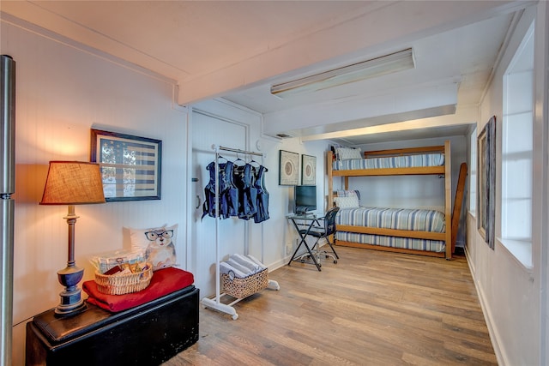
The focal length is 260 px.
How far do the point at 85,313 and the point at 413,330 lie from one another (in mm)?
2473

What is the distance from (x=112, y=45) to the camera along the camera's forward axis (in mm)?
1905

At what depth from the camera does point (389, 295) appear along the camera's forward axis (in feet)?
9.66

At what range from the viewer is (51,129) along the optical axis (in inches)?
68.0

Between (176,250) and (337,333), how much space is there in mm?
1579

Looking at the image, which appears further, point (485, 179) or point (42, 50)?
point (485, 179)

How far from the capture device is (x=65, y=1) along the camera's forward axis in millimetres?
1444

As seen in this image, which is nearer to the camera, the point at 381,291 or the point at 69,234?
the point at 69,234

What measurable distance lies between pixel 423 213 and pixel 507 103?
3379mm

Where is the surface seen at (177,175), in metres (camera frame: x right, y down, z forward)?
(-0.93, -0.07, 2.52)

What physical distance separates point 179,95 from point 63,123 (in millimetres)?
1003

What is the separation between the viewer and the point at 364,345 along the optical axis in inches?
80.3

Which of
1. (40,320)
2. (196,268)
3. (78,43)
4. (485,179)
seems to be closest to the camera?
(40,320)

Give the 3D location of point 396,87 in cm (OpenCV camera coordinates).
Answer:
(124, -96, 264)

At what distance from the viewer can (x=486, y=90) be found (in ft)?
8.62

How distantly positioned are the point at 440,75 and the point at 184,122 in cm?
245

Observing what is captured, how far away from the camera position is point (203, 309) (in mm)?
2658

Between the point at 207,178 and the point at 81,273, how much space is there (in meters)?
1.53

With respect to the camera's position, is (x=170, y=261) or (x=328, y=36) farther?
(x=170, y=261)

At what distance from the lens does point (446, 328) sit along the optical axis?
2.26 meters

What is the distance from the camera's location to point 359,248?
518cm

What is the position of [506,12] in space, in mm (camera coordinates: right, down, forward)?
(1072, -789, 1208)

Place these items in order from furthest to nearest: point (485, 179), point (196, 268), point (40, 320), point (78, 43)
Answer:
point (196, 268) > point (485, 179) > point (78, 43) > point (40, 320)
